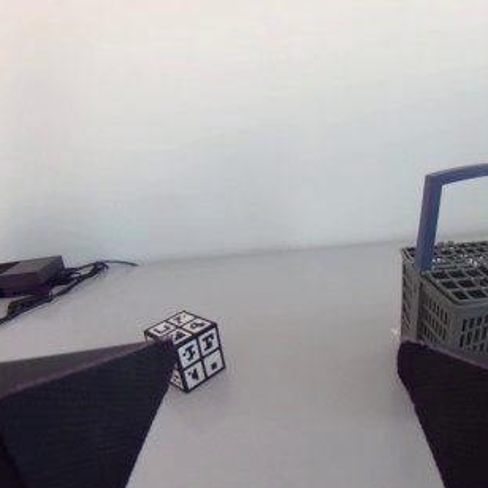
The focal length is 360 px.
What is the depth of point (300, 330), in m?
0.47
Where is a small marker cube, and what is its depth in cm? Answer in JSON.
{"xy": [194, 333], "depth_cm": 36.0}
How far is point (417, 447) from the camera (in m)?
0.26
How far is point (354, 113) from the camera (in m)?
0.72
